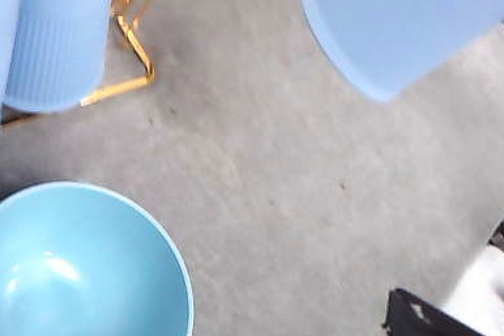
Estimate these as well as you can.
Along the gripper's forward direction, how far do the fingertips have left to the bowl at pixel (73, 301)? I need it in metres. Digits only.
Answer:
0.18
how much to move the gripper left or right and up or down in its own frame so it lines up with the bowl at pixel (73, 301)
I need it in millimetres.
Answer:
left by 58; down by 117
